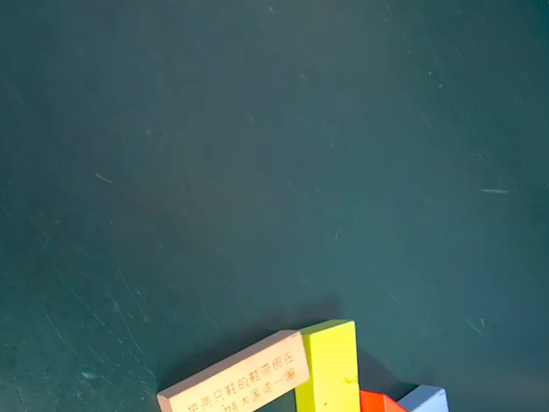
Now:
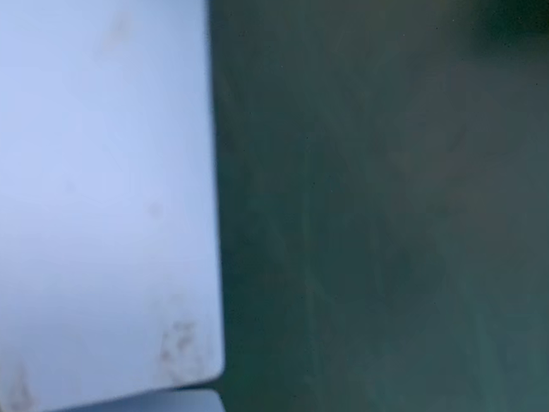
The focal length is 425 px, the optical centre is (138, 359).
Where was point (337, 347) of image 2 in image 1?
out of view
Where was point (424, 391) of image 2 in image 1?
out of view
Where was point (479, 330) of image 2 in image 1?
out of view
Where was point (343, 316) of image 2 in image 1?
out of view
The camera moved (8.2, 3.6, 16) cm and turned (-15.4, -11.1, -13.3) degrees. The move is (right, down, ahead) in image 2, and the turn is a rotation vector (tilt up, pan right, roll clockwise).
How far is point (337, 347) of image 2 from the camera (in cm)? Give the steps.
In image 1: out of view, so can't triangulate
Depth ≈ 7.0 cm
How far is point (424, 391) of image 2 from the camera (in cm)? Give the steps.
In image 1: out of view, so can't triangulate
Depth ≈ 7.6 cm
